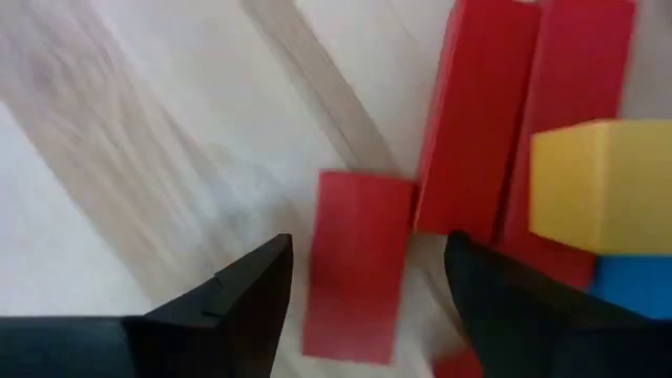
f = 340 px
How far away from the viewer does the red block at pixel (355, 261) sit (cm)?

around 10.1cm

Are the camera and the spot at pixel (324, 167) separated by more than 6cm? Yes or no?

yes

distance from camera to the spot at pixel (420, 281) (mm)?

around 112mm

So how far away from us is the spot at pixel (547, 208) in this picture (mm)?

around 88mm

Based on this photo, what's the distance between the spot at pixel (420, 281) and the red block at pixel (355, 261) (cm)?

around 2.7cm

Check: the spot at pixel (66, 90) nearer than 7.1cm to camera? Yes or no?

no

